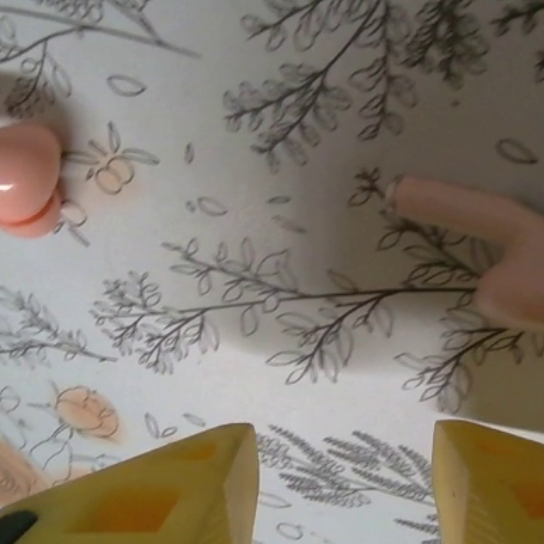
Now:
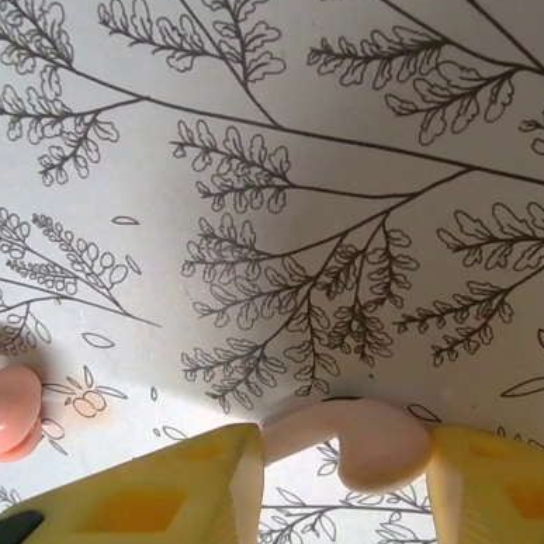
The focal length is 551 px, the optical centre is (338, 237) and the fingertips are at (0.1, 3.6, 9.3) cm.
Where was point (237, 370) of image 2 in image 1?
[290, 111]
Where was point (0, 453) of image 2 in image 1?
[16, 221]
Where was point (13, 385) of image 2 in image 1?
[29, 140]
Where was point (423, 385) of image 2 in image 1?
[521, 112]
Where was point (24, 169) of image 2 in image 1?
out of view
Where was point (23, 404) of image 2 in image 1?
[41, 162]
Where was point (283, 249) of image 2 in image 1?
out of view
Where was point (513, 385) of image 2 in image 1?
out of view
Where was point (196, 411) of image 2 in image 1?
[238, 173]
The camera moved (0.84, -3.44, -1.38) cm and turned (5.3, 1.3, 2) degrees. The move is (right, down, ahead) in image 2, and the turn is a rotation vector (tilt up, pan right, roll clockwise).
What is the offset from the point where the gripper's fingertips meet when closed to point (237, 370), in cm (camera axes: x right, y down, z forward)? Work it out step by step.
Same point in image 1: (290, 111)
Lens distortion: small
With the camera's turn undone = (290, 111) rotated by (-5.3, -1.3, -2) degrees = (275, 165)
Shift in y = 165 - 370 = -205 px
Pixels from centre = 165 - 237 = -72 px
Depth = (focal length * move down - pixels from centre * move ahead) / shift = (551 * (-3.44) - (-72) * (-1.38)) / (-205) = (-1895.44 - 99.36) / (-205) = -1994.8 / (-205) = 9.7 cm
Right of the camera = (x - centre x) * depth / focal length = (237 - 338) * 9.7 / 551 = -1.8 cm
Down from the camera = (y - centre y) * depth / focal length = (370 - 237) * 9.7 / 551 = 2.3 cm
From the fingertips = (right, down, depth) - fingertips = (-1.8, 2.3, 9.7) - (0.1, 3.6, 9.3) = (-1.9, -1.3, 0.4) cm
Between the fingers? maybe
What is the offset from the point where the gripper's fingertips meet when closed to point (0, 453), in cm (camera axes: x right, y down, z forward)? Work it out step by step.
Same point in image 1: (16, 221)
Lens distortion: small
With the camera's turn undone = (16, 221) rotated by (-5.3, -1.3, -2) degrees = (-1, 284)
Shift in y = 284 - 453 = -169 px
Pixels from centre = 284 - 237 = 47 px
Depth = (focal length * move down - pixels from centre * move ahead) / shift = (551 * (-3.44) - 47 * (-1.38)) / (-169) = (-1895.44 - (-64.86)) / (-169) = -1830.58 / (-169) = 10.8 cm
Right of the camera = (x - centre x) * depth / focal length = (0 - 338) * 10.8 / 551 = -6.6 cm
Down from the camera = (y - centre y) * depth / focal length = (453 - 237) * 10.8 / 551 = 4.2 cm
From the fingertips = (right, down, depth) - fingertips = (-6.6, 4.2, 10.8) - (0.1, 3.6, 9.3) = (-6.7, 0.6, 1.5) cm
Between the fingers? no
